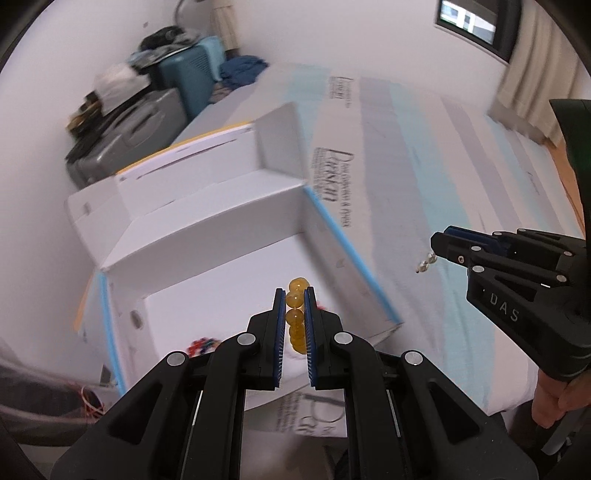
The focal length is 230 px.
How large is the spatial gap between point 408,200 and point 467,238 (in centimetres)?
38.4

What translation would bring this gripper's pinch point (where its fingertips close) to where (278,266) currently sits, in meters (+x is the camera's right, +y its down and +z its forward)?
(-0.024, 0.005, 0.251)

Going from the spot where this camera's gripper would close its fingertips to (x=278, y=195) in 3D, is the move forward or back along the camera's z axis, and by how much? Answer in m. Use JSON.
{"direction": "forward", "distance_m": 0.185}

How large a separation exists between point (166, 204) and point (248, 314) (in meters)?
0.314

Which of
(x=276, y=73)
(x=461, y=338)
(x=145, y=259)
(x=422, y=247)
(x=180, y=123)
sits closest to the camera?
(x=145, y=259)

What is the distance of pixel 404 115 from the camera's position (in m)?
0.717

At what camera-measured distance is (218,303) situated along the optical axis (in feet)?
1.135

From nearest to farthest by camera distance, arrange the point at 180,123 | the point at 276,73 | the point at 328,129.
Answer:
the point at 328,129, the point at 180,123, the point at 276,73

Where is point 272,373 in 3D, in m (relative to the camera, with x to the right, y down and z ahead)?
(-0.007, 0.042, 0.063)

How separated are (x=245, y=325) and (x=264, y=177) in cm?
26.0

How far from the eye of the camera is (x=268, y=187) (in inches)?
13.36

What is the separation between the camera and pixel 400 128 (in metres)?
0.664

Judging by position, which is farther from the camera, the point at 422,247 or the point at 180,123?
the point at 180,123

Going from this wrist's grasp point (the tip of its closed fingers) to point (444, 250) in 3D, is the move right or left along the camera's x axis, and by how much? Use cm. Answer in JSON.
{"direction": "right", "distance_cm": 11.3}

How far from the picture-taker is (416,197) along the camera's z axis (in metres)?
0.486

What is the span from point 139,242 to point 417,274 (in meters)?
0.468

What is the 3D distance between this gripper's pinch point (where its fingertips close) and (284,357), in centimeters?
21.9

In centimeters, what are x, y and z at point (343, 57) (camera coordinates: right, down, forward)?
(24.7, -90.8, 82.0)

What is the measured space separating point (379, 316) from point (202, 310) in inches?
10.56

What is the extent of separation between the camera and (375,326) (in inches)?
10.86

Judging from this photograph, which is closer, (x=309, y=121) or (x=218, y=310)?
(x=218, y=310)

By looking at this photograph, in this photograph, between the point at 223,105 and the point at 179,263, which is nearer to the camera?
the point at 179,263

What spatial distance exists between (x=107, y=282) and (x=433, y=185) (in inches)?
28.84

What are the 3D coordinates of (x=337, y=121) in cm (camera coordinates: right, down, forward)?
(14.5, -40.2, 66.5)

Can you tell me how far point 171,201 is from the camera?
45.6 cm

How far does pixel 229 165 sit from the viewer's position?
0.479 metres

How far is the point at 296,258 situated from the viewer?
38.9cm
